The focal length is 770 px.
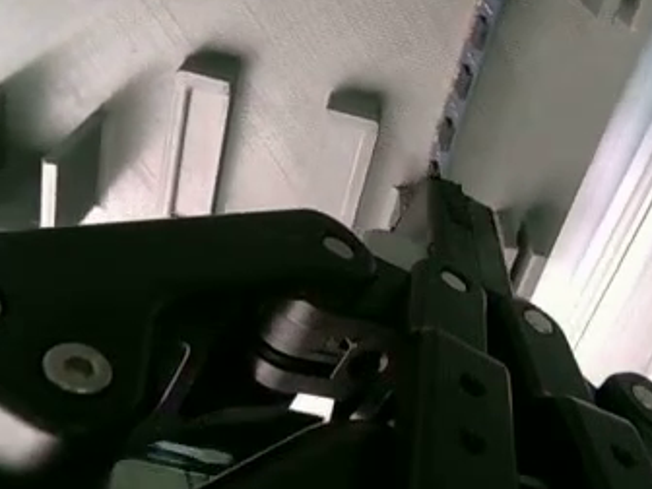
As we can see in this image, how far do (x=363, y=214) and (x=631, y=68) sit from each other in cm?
10.0

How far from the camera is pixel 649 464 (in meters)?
0.093

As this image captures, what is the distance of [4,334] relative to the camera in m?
0.077

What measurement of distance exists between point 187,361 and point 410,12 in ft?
0.538

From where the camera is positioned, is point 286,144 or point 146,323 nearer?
point 146,323

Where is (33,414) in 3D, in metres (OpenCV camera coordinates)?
(-0.026, 0.015, 0.071)

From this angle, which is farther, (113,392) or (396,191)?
(396,191)

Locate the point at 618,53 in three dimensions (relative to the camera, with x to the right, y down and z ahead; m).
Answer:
(0.091, -0.060, 0.235)

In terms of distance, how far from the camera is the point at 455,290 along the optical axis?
12.6cm

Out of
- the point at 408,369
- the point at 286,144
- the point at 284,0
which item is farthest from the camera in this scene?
the point at 286,144

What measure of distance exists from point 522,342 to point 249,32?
157mm

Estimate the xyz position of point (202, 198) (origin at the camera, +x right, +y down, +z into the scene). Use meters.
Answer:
(-0.041, -0.015, 0.265)

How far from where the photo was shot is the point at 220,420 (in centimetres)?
10.7

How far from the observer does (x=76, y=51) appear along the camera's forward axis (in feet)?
0.830

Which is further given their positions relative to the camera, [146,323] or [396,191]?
[396,191]

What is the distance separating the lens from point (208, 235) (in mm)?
106

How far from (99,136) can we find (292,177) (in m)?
0.065

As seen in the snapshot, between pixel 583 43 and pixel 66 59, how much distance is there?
16.3 cm

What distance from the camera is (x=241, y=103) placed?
0.838ft

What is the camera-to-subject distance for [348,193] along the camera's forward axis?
0.842ft

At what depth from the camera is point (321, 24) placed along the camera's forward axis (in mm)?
241

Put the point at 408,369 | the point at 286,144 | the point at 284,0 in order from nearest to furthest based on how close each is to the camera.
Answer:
the point at 408,369 → the point at 284,0 → the point at 286,144

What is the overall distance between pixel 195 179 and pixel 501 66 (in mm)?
106
